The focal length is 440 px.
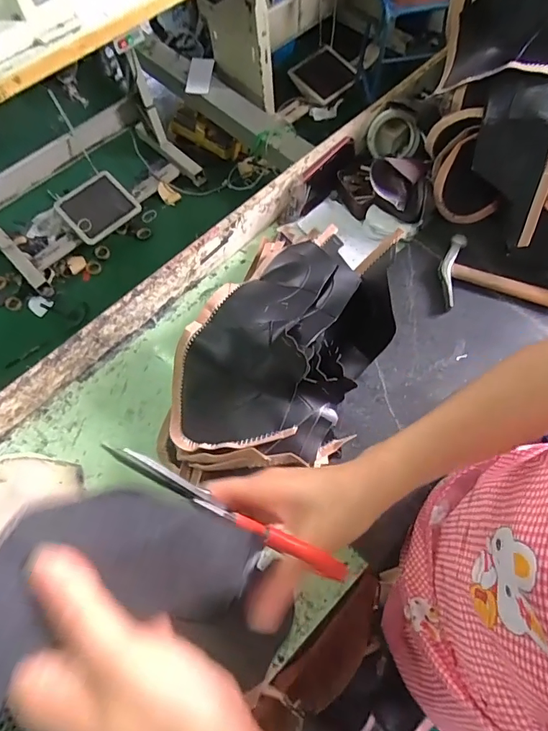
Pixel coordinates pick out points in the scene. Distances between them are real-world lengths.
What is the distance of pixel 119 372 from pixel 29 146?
74.85 inches

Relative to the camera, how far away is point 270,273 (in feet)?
2.31

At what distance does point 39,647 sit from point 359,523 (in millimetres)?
188

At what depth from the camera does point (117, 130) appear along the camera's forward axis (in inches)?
67.94

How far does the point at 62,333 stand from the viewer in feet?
5.22

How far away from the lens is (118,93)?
2.10 meters

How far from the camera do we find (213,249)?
75.4 centimetres

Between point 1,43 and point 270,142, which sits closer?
point 1,43

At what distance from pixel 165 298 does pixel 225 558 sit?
1.991 ft

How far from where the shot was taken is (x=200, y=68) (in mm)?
1639

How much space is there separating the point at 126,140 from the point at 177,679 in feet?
6.43

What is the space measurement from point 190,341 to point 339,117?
175.5cm

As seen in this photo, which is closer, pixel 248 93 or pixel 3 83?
pixel 3 83

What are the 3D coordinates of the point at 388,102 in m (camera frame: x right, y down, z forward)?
(0.220, -0.502, 0.814)

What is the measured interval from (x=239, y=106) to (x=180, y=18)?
824 millimetres

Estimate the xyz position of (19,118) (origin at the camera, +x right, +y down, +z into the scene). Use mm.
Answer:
(-1100, -1080, 1931)

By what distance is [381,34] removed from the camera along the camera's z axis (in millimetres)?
1943

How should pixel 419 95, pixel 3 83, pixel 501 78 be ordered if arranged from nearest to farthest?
1. pixel 501 78
2. pixel 419 95
3. pixel 3 83

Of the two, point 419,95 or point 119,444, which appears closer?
point 119,444

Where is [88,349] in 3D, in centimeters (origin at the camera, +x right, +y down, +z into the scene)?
(-29.3, -2.8, 71.2)

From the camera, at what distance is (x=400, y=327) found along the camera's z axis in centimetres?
72.2

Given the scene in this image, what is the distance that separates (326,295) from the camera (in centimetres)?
66.3

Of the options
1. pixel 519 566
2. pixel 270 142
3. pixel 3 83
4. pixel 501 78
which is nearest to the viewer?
pixel 519 566
